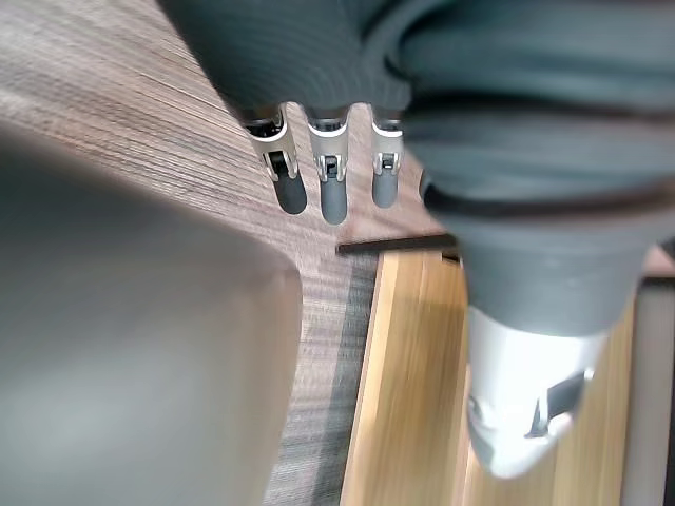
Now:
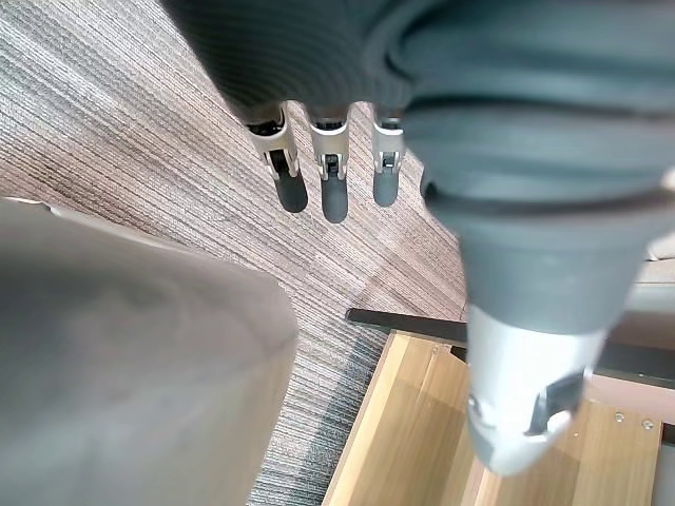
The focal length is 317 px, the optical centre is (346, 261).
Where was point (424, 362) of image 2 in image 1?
[417, 274]
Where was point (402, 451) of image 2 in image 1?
[413, 354]
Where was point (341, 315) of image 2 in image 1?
[331, 253]
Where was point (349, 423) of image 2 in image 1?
[363, 344]
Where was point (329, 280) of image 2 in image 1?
[310, 223]
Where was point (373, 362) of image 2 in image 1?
[371, 287]
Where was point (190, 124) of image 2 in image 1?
[113, 99]
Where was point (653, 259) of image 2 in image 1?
hidden
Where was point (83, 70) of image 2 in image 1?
out of view
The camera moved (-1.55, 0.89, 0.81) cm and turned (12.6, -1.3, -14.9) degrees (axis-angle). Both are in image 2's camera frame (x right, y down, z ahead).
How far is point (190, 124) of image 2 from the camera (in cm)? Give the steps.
Match in image 1: (113, 99)
Lens distortion: small
Without the rotation = (113, 99) rotated by (-12.6, 1.3, 14.9) degrees = (181, 134)
Parallax in y = 134 - 124 = 10 px
Pixels from centre = 134 - 261 = -127 px
Depth = (focal length * move down - pixels from centre * move ahead) / parallax = (317 * 0.89 - (-127) * 0.81) / 10 = (282.13 - (-102.87)) / 10 = 385 / 10 = 38.5 cm
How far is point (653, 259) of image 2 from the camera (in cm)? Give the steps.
Match in image 1: hidden, so can't triangulate
Depth ≈ 47.3 cm
